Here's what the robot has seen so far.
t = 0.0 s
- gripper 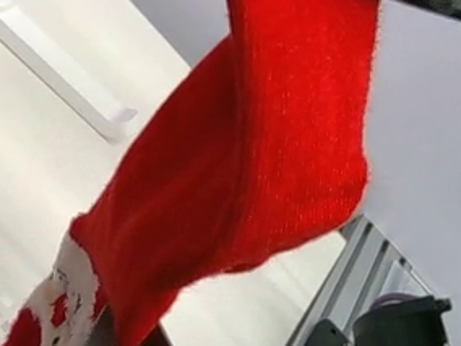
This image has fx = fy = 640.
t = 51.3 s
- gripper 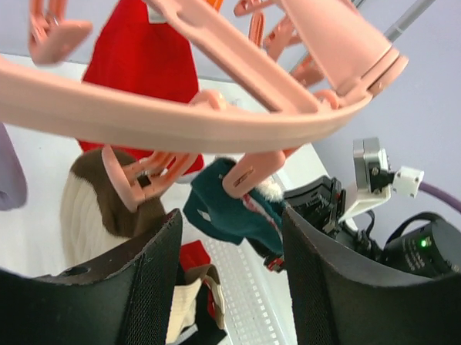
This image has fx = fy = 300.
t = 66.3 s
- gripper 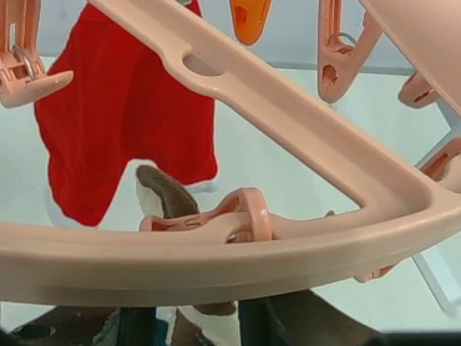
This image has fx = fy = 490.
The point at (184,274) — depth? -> 8.1 cm
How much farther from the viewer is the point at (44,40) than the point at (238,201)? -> 60.1 cm
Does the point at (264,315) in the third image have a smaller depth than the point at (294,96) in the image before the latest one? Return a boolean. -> true
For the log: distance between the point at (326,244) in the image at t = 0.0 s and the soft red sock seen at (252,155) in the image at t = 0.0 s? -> 64.7 cm
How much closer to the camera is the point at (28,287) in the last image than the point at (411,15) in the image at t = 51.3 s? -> 45.4 cm
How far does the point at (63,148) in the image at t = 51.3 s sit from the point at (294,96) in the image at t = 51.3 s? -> 53.8 cm
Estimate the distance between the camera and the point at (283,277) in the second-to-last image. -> 61.6 cm
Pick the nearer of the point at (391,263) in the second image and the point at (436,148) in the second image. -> the point at (391,263) in the second image
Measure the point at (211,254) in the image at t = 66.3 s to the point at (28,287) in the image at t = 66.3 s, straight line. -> 3.0 cm
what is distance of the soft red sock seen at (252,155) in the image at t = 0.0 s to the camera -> 10.1 cm
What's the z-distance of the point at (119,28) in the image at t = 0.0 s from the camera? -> 70.1 cm
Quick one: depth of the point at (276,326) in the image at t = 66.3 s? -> 7.9 cm
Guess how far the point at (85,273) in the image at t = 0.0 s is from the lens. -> 14.7 cm
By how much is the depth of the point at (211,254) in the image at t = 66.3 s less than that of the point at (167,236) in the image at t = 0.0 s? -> 3.4 cm
